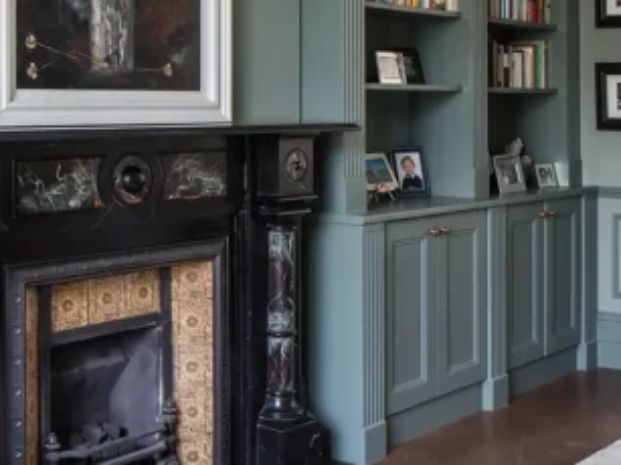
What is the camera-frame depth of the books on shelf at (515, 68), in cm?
539.5
